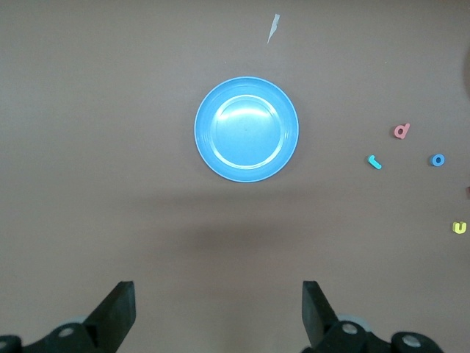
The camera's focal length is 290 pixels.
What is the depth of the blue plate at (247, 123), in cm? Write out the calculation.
Real size ~ 19.8 cm
Edge pixels: (246, 76), (246, 182)
Size in pixels = 182 - 76 = 106 px
Depth = focal length * real size / size in pixels = 290 * 19.8 / 106 = 54.2 cm
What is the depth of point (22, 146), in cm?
55.5
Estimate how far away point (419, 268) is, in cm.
61.4
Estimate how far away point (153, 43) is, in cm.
52.9
